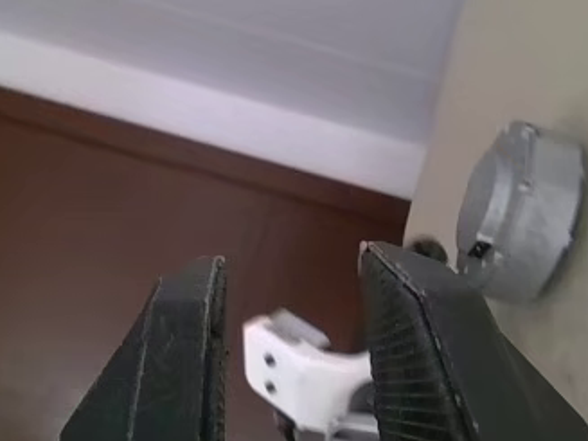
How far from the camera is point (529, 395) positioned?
6.9 cm

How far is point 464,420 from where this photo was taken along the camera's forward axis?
0.218 ft

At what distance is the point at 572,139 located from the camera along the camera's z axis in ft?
1.223

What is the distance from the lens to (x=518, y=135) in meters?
0.353

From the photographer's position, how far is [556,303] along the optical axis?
363 mm

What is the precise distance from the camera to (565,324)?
345 mm

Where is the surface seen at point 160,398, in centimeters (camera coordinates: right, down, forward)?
(-1.3, 1.7, 6.7)

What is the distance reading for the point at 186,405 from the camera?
0.066m

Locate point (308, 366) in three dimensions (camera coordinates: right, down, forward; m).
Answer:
(0.006, 0.068, 0.337)

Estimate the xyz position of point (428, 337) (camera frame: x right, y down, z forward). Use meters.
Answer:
(0.014, 0.012, 0.075)

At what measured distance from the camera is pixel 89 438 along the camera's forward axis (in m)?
0.064

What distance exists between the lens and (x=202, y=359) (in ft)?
0.234
